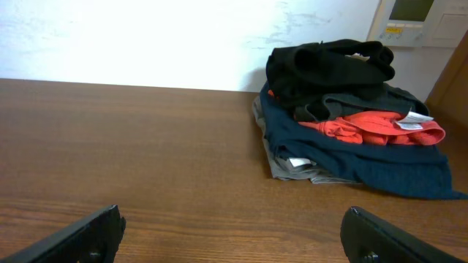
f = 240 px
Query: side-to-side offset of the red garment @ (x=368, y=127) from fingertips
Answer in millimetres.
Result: right: 198
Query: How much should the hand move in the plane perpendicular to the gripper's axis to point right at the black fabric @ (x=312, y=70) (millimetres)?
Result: right: 125, up: 3
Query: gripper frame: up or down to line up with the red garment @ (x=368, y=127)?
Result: down
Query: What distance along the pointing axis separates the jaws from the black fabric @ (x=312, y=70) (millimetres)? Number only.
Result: 309
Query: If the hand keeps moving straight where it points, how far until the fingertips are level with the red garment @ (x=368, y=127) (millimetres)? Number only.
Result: 246
